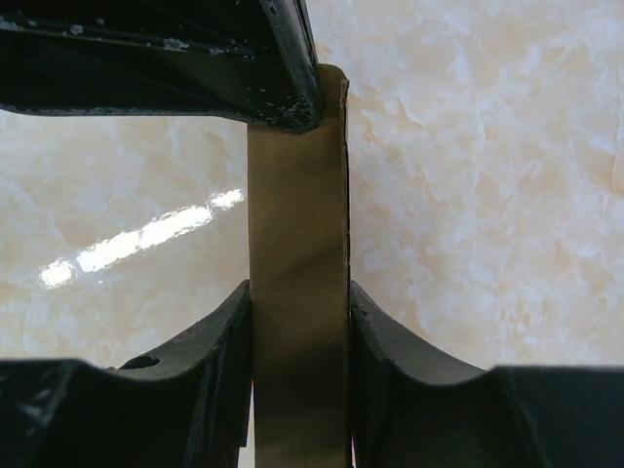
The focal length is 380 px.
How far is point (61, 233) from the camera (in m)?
0.229
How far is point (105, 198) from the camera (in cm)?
23.2
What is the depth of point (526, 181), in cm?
28.3
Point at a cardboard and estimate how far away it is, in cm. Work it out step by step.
Location: (297, 171)
Edges: (250, 267), (348, 266)
Apparent size = sqrt((348 - 250)**2 + (267 - 266)**2) = 98 px
Real size ~ 3.1 cm
Distance = focal length * real size / apparent size = 380 * 3.1 / 98 = 12.0 cm
